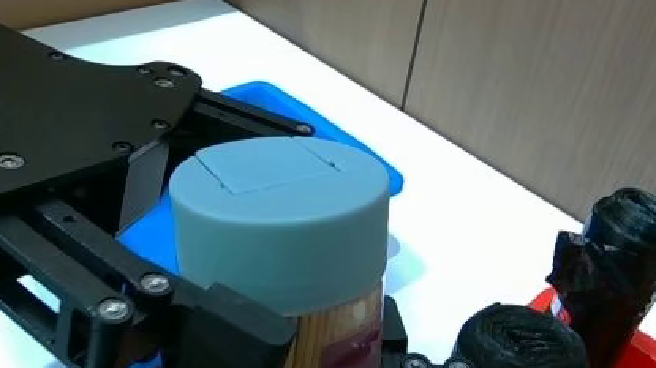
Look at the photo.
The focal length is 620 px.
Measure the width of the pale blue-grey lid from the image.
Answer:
That'd be about 4 cm.
